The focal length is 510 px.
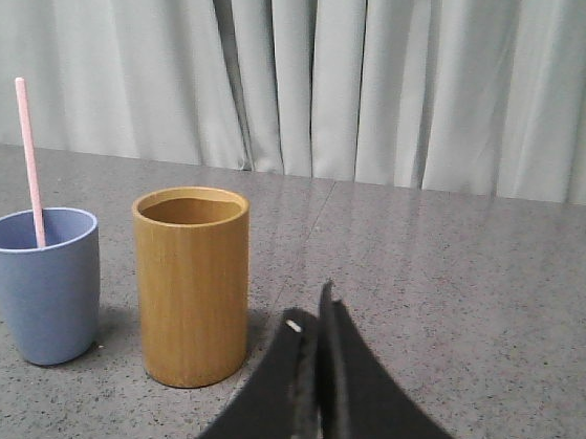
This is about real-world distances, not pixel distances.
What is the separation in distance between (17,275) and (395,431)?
35.6cm

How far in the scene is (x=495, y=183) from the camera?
80.6cm

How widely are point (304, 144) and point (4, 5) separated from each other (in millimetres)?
540

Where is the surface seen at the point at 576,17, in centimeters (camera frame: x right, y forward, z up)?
(37.6, 67.6, 26.9)

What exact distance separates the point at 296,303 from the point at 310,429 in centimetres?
41.8

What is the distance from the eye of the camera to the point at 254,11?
0.768 meters

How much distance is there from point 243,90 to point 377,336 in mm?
504

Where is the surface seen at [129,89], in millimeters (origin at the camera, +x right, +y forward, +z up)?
(-273, 868, 217)

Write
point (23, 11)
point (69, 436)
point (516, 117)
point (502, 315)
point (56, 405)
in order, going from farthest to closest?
point (23, 11)
point (516, 117)
point (502, 315)
point (56, 405)
point (69, 436)

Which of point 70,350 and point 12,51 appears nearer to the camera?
point 70,350

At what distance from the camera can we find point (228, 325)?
381 mm

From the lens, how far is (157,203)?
396 mm

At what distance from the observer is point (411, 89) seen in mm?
777

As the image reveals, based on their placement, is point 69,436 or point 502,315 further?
point 502,315

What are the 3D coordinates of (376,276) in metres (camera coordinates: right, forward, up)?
(0.090, 0.552, -0.061)

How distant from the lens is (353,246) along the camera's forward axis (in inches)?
24.24

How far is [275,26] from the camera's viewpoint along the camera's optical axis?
2.552ft

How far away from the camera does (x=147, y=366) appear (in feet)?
1.305

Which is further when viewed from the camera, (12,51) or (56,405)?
(12,51)

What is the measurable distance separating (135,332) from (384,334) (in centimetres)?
21.4

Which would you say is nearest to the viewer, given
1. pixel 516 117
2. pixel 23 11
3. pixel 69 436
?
pixel 69 436

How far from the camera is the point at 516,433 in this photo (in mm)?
355

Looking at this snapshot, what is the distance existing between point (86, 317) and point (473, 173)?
0.609 meters
